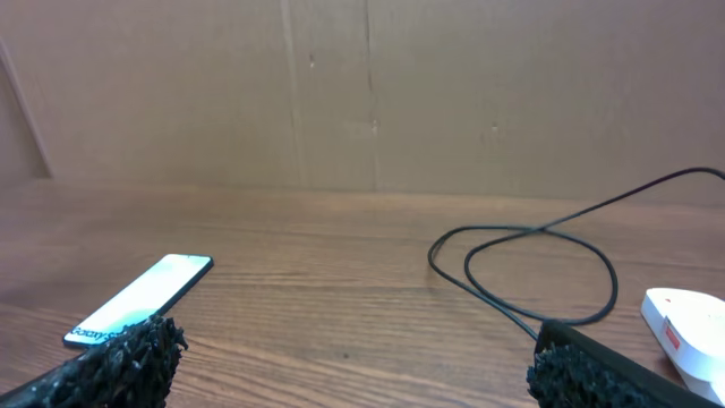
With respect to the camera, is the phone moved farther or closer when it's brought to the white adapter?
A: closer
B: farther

A

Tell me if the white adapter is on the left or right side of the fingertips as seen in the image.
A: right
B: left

A

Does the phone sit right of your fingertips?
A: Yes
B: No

B

